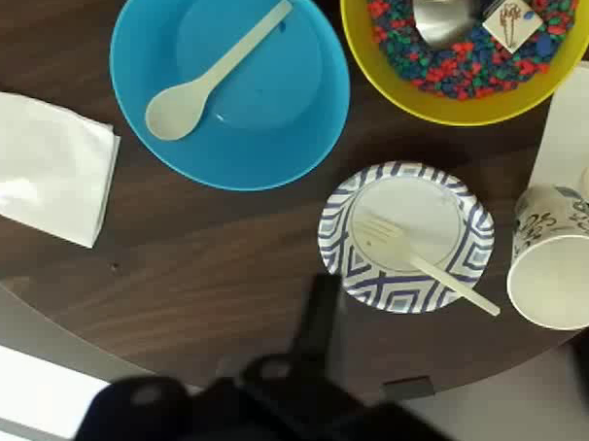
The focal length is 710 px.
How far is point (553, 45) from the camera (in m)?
0.52
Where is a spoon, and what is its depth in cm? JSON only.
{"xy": [176, 106], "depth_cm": 55.9}
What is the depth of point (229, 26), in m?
0.56
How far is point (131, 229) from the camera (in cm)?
66.8
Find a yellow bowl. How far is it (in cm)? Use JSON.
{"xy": [466, 113], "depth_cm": 53.3}
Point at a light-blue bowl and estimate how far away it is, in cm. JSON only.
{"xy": [266, 132], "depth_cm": 59.6}
